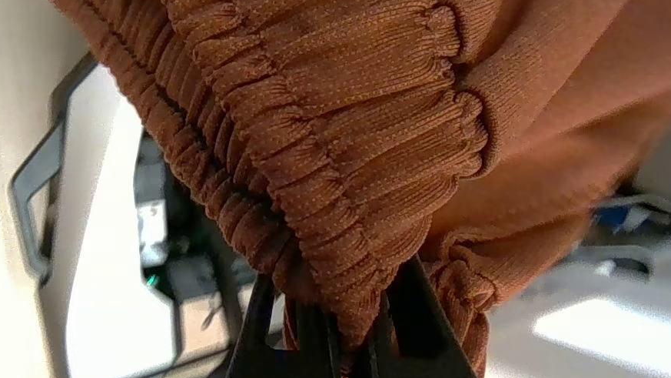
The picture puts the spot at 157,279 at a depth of 71.0 cm.
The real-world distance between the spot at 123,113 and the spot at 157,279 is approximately 26.2 cm.
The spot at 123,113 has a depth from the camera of 57.6 cm.
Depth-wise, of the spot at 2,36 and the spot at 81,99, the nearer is the spot at 81,99.
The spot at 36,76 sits 74.7 cm from the camera.
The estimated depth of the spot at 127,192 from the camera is 61.3 cm.
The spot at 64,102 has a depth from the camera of 56.7 cm.
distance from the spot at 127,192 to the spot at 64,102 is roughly 12.9 cm
